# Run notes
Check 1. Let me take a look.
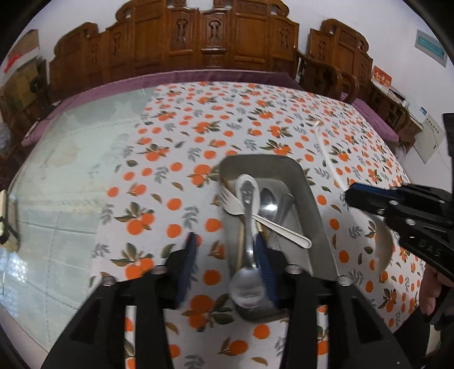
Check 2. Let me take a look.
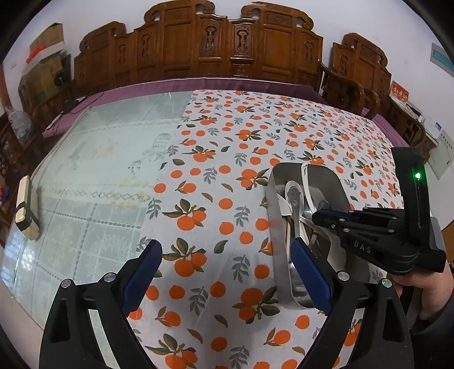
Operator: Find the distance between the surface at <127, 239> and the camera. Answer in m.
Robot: 0.235 m
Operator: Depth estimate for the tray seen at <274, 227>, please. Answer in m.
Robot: 0.232 m
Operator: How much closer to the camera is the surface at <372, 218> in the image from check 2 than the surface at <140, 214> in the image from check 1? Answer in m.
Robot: 0.080 m
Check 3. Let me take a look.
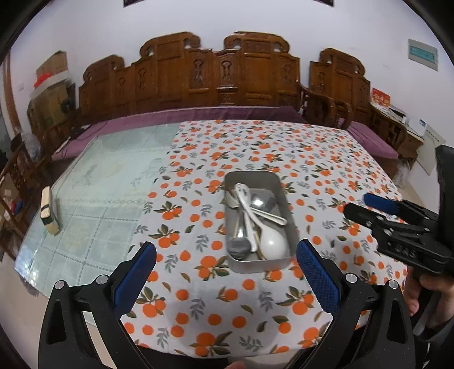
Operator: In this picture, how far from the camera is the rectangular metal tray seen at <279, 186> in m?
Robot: 0.367 m
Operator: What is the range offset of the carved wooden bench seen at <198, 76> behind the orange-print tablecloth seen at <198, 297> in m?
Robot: 0.890 m
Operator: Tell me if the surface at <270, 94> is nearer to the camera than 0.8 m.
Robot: no
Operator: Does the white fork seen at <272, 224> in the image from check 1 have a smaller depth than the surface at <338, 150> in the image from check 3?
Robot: yes
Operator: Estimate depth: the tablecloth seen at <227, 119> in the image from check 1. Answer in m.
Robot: 0.385 m
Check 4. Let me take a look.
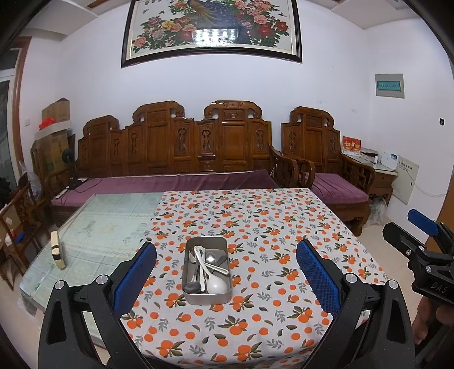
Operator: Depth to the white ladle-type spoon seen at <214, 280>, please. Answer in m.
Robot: 0.404 m
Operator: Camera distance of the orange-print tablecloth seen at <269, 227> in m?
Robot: 0.660 m
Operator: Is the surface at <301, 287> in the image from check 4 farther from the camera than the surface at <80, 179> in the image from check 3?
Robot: no
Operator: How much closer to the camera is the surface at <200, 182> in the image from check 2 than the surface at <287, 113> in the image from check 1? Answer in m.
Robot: 0.132 m
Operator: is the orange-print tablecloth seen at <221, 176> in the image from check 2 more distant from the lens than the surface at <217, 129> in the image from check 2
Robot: no
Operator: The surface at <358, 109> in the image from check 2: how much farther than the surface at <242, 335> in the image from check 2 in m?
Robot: 0.449 m
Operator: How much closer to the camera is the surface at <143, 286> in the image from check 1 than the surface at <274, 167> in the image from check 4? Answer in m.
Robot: 1.381 m
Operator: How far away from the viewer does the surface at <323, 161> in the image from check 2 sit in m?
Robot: 0.353 m
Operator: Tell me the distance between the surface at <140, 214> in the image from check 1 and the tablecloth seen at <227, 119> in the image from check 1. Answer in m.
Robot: 0.285 m
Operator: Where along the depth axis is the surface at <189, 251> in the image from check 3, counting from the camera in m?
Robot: 0.307 m
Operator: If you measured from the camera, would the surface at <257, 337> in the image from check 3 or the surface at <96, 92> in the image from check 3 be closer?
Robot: the surface at <257, 337> in the image from check 3
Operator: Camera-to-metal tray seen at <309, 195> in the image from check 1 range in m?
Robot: 0.217 m
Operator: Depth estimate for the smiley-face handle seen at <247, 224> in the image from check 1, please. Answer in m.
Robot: 0.227 m
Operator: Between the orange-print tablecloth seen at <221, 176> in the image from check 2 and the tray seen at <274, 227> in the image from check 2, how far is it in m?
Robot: 0.133 m
